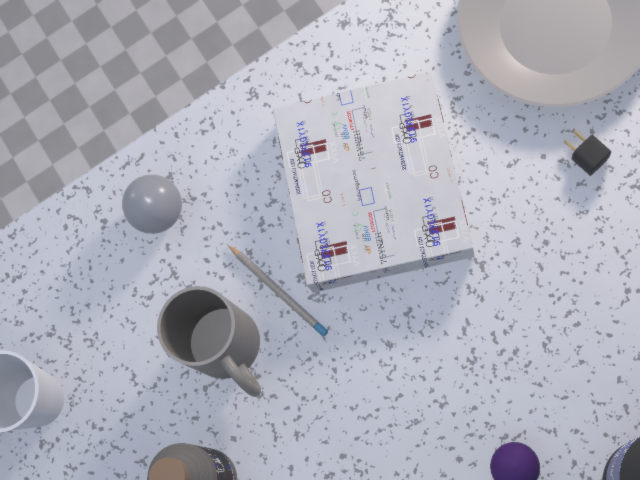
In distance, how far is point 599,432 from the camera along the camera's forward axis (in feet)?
3.222

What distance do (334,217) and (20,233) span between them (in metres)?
0.323

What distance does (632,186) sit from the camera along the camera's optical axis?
1027 mm

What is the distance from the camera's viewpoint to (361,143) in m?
1.038

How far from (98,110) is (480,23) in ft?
3.370

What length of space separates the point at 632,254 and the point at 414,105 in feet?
0.788

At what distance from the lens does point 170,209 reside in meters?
1.048

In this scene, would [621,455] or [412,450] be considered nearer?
[621,455]

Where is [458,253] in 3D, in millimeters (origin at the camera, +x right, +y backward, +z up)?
(125, -1008, -12)

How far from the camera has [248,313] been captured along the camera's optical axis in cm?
105.7

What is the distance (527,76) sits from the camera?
1059 millimetres

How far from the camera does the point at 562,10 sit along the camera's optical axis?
107.2 centimetres

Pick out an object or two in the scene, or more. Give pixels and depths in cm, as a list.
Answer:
- box (372, 183): 102.7 cm
- ball (514, 462): 94.6 cm

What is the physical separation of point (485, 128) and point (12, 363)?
49.1 centimetres

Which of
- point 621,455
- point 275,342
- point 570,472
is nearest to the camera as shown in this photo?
point 621,455

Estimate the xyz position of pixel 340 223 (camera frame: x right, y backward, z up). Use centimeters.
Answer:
(1.9, -102.4, 1.5)

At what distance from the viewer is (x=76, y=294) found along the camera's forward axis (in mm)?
1089

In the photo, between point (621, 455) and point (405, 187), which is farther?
point (405, 187)
